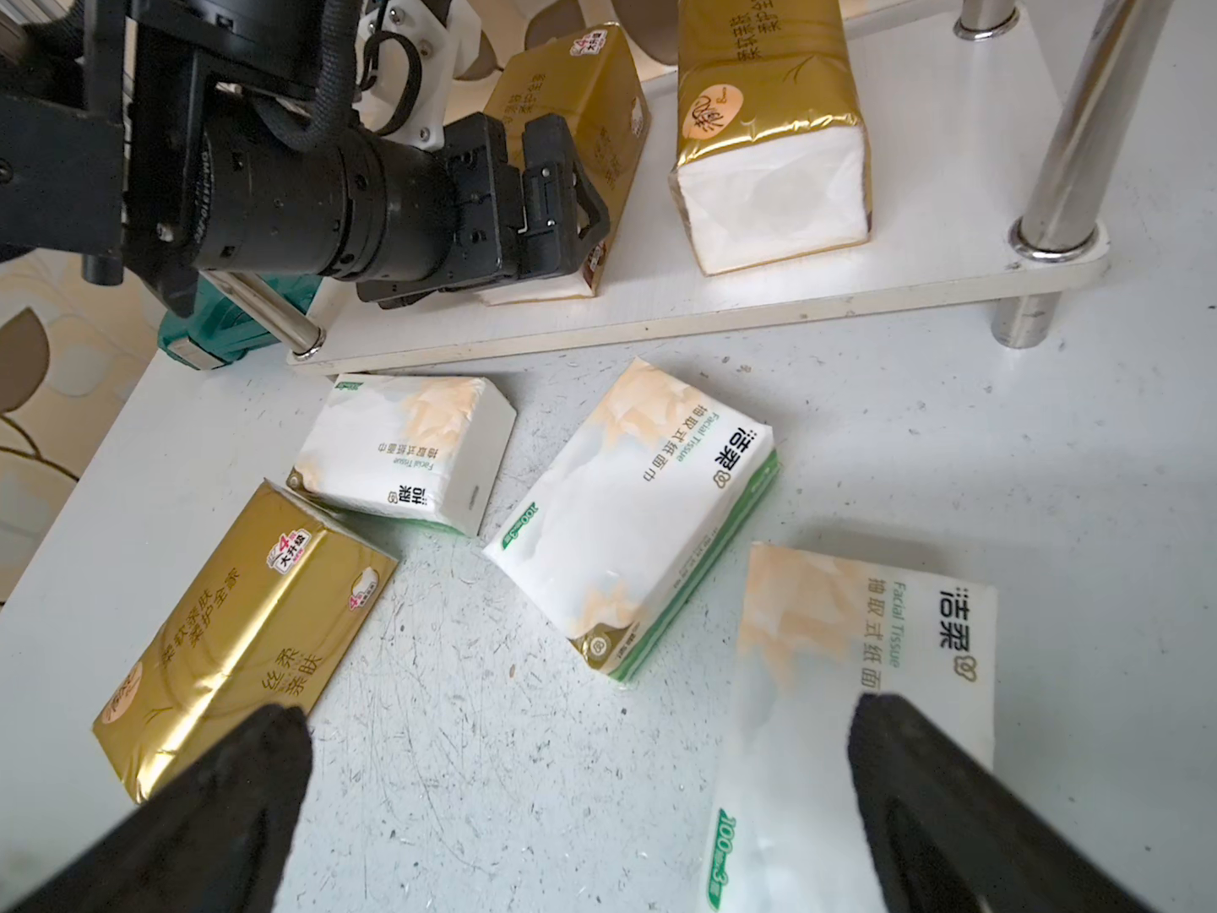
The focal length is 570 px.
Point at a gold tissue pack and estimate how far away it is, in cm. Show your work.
Position in the image: (252, 642)
Opposite edges: (172, 614), (308, 710)
Size in pixels = √((308 − 172)² + (710 − 614)²) = 166 px
Physical size ≈ 9.9 cm
Depth = focal length × physical size / size in pixels = 570 × 9.9 / 166 = 34.0 cm
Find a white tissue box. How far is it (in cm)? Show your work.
Position in the image: (624, 522)
Opposite edges: (551, 621), (712, 399)
Size in pixels = √((712 − 551)² + (621 − 399)²) = 274 px
Physical size ≈ 13.1 cm
Depth = focal length × physical size / size in pixels = 570 × 13.1 / 274 = 27.3 cm
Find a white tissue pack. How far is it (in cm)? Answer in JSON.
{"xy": [404, 444], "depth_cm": 36.5}
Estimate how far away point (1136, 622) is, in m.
0.233
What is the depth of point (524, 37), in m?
0.565
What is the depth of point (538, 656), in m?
0.322
